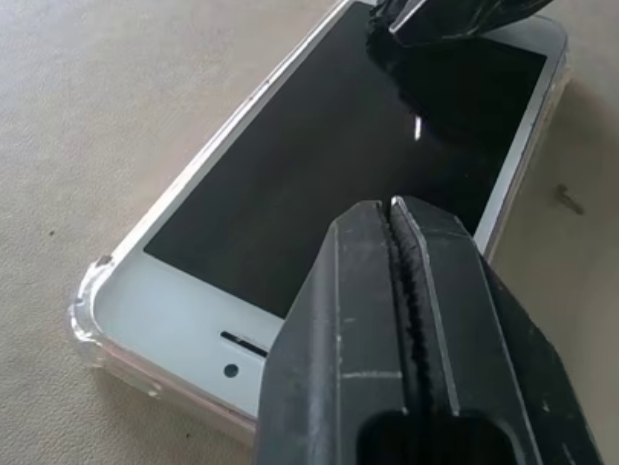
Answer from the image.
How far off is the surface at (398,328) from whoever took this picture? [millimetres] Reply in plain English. Roughly 66 mm from the viewpoint.
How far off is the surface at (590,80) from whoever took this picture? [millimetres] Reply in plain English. Roughly 145 mm from the viewpoint.
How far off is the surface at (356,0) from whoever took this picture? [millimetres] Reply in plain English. Roughly 149 mm from the viewpoint.
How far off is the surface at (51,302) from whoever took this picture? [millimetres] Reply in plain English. Roughly 105 mm from the viewpoint.
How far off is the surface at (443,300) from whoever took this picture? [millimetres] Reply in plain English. Roughly 66 mm from the viewpoint.
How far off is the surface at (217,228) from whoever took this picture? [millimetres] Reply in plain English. Roughly 112 mm from the viewpoint.
